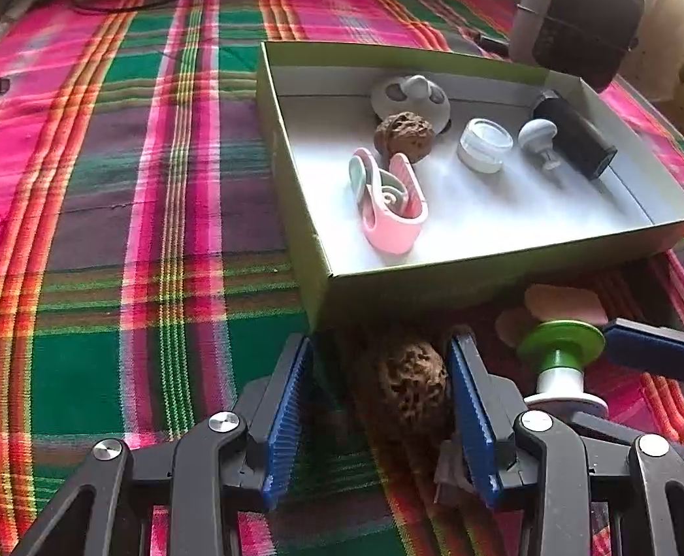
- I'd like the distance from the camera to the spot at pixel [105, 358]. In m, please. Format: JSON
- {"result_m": 0.116}
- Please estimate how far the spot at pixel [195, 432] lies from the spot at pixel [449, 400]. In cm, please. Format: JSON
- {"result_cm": 6.9}
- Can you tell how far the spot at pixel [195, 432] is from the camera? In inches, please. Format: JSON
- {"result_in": 3.1}
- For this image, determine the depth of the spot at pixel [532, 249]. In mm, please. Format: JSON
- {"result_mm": 123}
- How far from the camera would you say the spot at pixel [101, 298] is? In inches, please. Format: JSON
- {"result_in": 5.0}
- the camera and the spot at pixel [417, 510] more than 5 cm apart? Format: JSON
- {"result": true}
